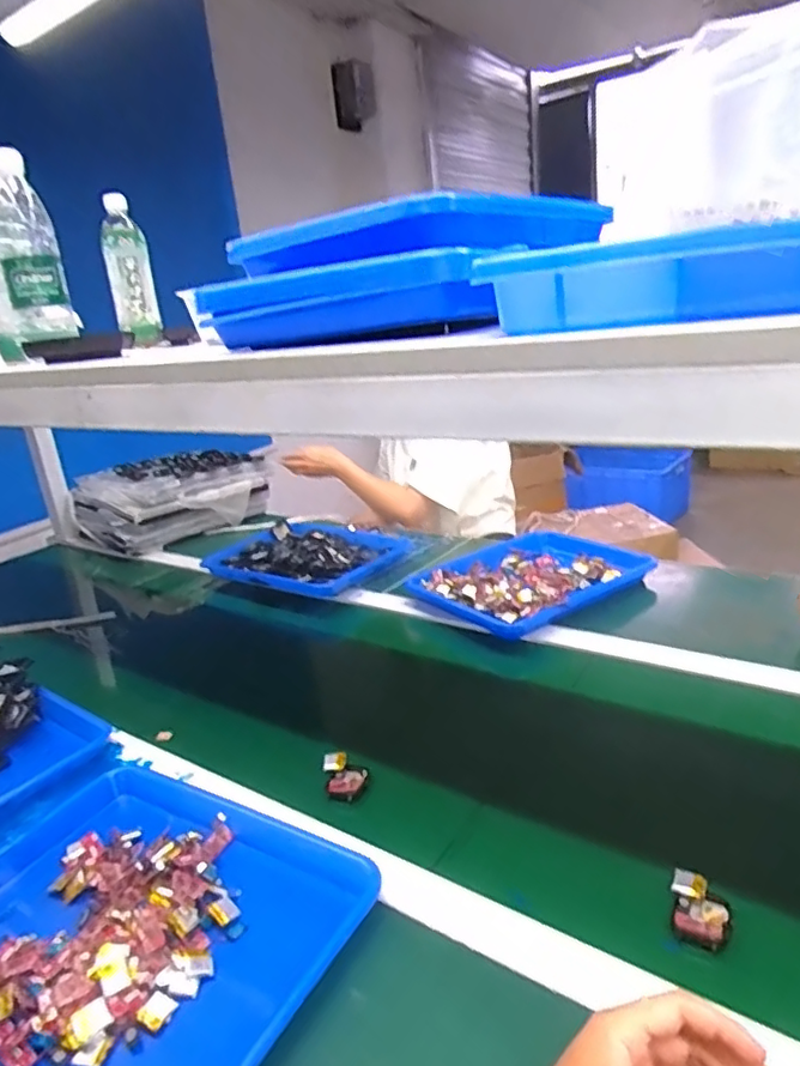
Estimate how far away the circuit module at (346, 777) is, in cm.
67.1
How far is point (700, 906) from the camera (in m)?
0.484
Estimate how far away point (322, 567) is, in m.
1.232
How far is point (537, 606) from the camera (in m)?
1.032
